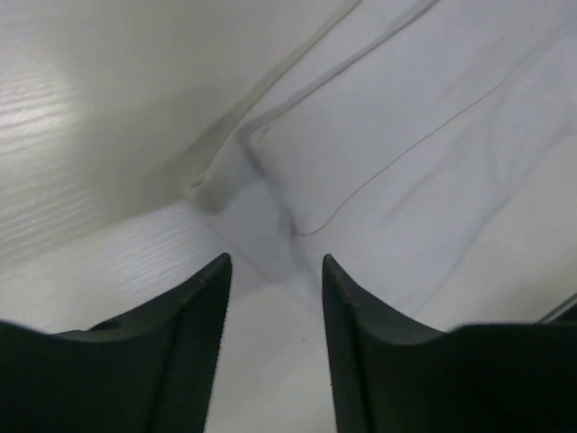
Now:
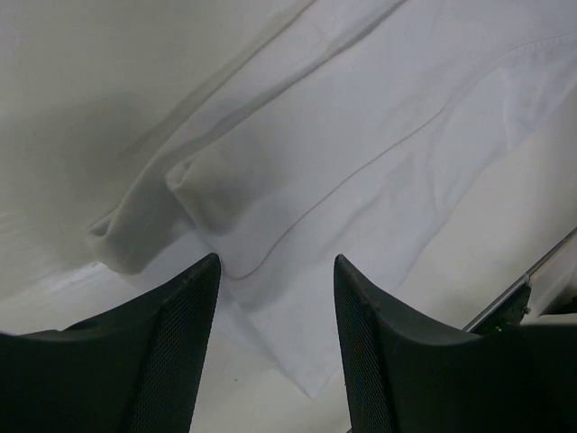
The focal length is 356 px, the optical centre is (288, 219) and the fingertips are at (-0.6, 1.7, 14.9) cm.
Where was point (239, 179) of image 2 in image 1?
[306, 146]
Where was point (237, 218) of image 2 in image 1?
[304, 180]
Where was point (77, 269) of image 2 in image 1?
[176, 202]
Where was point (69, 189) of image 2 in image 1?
[175, 149]
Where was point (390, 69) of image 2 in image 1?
[443, 46]
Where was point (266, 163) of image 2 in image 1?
[330, 133]
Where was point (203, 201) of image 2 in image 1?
[277, 163]
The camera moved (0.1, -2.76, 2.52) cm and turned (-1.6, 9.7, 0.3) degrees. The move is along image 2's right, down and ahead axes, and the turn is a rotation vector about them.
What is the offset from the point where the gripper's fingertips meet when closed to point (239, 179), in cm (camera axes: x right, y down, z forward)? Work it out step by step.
Same point in image 1: (306, 146)
Lens distortion: small
With the camera's turn undone = (306, 146) rotated by (1.6, -9.7, -0.3) degrees = (245, 135)
Parallax in y = 135 - 179 = -44 px
Pixels from centre = 135 - 219 = -84 px
Depth = (focal length × move down - pixels from centre × move ahead) / parallax = (356 × (-2.76) - (-84) × 2.52) / (-44) = (-982.56 - (-211.68)) / (-44) = -770.88 / (-44) = 17.5 cm
Right of the camera = (x - centre x) × depth / focal length = (239 - 288) × 17.5 / 356 = -2.4 cm
Down from the camera = (y - centre y) × depth / focal length = (179 - 219) × 17.5 / 356 = -2.0 cm
Offset = (right, down, depth) - fingertips = (-2.4, -2.0, 17.5) - (-0.6, 1.7, 14.9) = (-1.8, -3.7, 2.6) cm
Would closing now pinch that exact spot? no
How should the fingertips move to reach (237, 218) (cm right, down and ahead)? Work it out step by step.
Same point in image 1: (304, 180)
Lens distortion: small
With the camera's turn undone = (304, 180) rotated by (1.6, -9.7, -0.3) degrees = (243, 170)
Parallax in y = 170 - 218 = -48 px
Pixels from centre = 170 - 219 = -49 px
Depth = (focal length × move down - pixels from centre × move ahead) / parallax = (356 × (-2.76) - (-49) × 2.52) / (-48) = (-982.56 - (-123.48)) / (-48) = -859.08 / (-48) = 17.9 cm
Right of the camera = (x - centre x) × depth / focal length = (237 - 288) × 17.9 / 356 = -2.6 cm
Down from the camera = (y - centre y) × depth / focal length = (218 - 219) × 17.9 / 356 = -0.1 cm
Offset = (right, down, depth) - fingertips = (-2.6, -0.1, 17.9) - (-0.6, 1.7, 14.9) = (-2.0, -1.8, 3.0) cm
Would closing now pinch that exact spot? no
